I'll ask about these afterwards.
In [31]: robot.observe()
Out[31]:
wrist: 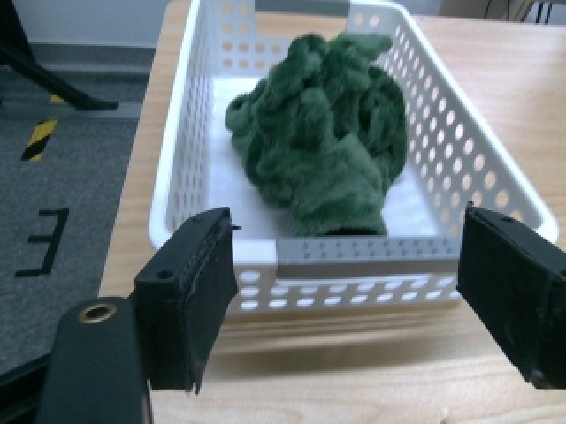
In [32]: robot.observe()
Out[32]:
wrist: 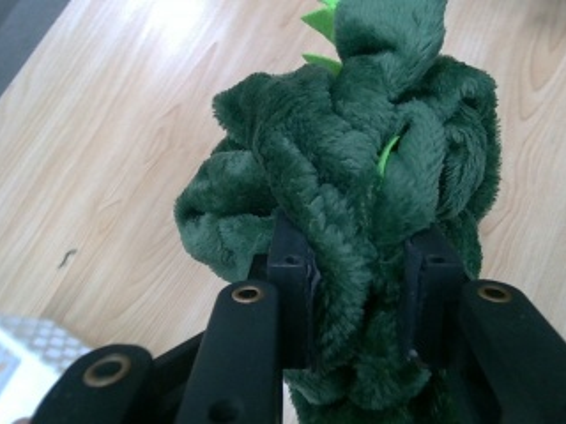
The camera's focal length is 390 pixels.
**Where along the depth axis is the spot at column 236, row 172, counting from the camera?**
Approximately 10.5 cm.

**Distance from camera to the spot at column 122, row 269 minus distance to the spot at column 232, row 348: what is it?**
The spot at column 122, row 269 sits 26.0 cm further back.

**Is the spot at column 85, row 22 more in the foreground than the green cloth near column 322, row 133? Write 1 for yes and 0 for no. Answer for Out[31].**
0

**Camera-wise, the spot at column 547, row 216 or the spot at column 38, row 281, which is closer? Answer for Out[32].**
Looks like the spot at column 547, row 216.

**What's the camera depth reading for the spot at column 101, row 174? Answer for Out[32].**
Depth: 34.9 cm.

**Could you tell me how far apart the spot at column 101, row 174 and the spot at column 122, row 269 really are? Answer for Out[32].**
I'd say 9.1 cm.

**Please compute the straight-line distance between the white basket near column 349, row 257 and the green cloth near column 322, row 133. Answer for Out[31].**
Looks like 7.9 cm.

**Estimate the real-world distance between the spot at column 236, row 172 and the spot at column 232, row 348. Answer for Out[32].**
Roughly 5.7 cm in a straight line.

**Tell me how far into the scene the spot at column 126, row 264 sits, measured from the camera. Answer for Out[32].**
The depth is 31.9 cm.

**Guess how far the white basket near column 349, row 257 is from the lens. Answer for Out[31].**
Maybe 14.4 cm.

